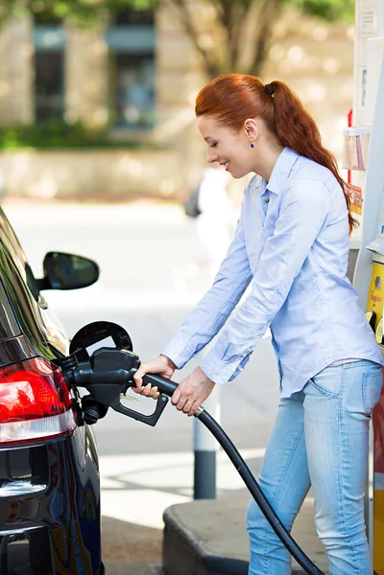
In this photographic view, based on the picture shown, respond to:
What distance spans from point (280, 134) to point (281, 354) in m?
0.61

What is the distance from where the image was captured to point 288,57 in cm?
3719

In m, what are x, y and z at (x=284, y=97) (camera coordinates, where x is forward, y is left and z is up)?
(3.87, -0.25, 0.52)

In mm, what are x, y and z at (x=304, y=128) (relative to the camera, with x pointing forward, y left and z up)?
(3900, -310, 436)

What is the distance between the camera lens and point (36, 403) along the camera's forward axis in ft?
11.2

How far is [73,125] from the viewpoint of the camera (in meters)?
36.2

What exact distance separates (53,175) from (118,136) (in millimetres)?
3717

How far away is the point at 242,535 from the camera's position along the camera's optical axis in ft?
17.6

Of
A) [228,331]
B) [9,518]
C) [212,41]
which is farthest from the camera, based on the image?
[212,41]

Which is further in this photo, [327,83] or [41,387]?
[327,83]

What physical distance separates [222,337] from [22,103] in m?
34.8

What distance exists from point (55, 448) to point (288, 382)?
0.82 meters

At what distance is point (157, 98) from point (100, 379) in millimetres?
34626

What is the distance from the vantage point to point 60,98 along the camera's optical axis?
3843cm

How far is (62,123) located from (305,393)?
33.0 meters

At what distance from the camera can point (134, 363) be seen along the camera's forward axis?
147 inches

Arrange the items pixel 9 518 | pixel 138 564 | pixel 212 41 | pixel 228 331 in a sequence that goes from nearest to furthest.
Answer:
pixel 9 518 < pixel 228 331 < pixel 138 564 < pixel 212 41

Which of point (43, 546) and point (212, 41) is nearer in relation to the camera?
point (43, 546)

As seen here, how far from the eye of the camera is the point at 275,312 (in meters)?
3.78

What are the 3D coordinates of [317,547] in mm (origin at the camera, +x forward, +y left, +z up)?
(5146, -454, -944)

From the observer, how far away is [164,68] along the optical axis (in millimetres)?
37454

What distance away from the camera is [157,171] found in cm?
3546
